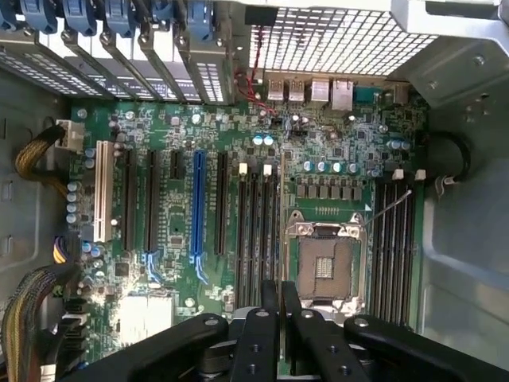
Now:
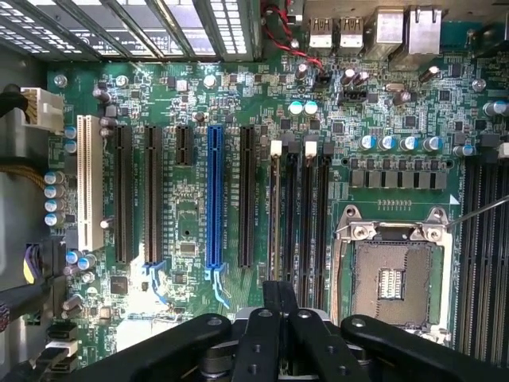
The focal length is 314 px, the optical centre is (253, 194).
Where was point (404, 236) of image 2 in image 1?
[333, 233]
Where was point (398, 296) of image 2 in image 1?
[330, 276]
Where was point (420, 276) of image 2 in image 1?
[344, 262]
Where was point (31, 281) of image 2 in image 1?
[63, 261]
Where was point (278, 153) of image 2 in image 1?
[245, 172]
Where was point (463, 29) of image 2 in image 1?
[370, 92]
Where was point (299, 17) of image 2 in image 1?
[260, 81]
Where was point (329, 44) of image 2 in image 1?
[281, 98]
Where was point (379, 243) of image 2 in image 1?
[316, 238]
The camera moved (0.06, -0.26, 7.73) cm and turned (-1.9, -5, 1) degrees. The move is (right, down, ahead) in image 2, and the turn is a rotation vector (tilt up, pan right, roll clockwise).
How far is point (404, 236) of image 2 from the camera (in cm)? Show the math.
In image 1: (333, 233)
Lens distortion: small
Corrected for the turn = (333, 233) rotated by (1.9, 5, -1) degrees = (363, 222)
Shift in x = 363 - 404 = -41 px
Pixels from centre = 363 - 253 = 110 px
Depth = (focal length * move right - pixels from centre * move ahead) / shift = (314 * 0.06 - 110 * 7.73) / (-41) = (18.84 - 850.3) / (-41) = -831.46 / (-41) = 20.3 cm
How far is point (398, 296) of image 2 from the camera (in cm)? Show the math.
In image 1: (330, 276)
Lens distortion: small
Corrected for the turn = (330, 276) rotated by (1.9, 5, -1) degrees = (360, 265)
Shift in x = 360 - 398 = -38 px
Pixels from centre = 360 - 253 = 107 px
Depth = (focal length * move right - pixels from centre * move ahead) / shift = (314 * 0.06 - 107 * 7.73) / (-38) = (18.84 - 827.11) / (-38) = -808.27 / (-38) = 21.3 cm
